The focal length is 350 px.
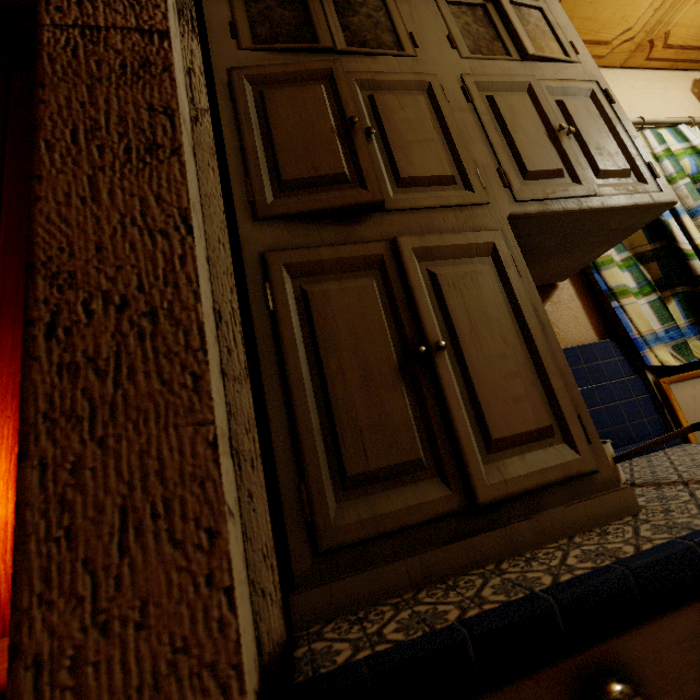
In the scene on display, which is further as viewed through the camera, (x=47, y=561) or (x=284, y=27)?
(x=284, y=27)

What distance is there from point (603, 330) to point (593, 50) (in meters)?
1.77

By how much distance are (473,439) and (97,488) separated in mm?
607

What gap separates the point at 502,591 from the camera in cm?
51

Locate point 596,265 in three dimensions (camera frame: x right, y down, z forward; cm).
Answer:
(106, -36, 150)

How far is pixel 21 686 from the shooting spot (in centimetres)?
35

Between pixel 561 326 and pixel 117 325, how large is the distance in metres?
1.55

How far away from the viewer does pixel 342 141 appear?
0.88 meters

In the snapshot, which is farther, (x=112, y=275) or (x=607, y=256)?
(x=607, y=256)

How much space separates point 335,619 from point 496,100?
53.5 inches

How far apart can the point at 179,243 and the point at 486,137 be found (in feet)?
3.02

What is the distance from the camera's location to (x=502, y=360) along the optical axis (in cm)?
76

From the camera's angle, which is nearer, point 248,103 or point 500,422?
point 500,422

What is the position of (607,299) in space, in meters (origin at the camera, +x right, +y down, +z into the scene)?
(1.10, -0.22, 1.50)

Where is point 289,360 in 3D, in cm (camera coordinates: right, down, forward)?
(-12, 2, 68)

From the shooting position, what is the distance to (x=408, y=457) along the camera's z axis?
659mm

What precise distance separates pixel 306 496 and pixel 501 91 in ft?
4.23

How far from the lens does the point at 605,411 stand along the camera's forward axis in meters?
1.33

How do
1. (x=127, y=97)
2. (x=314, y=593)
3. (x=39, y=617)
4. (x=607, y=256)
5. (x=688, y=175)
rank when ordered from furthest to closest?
(x=688, y=175)
(x=607, y=256)
(x=127, y=97)
(x=314, y=593)
(x=39, y=617)

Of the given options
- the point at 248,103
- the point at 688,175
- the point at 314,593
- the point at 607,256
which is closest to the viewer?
the point at 314,593

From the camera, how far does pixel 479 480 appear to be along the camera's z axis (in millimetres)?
657

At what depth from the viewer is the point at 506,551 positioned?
0.63 metres

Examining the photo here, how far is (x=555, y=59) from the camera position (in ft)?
3.87
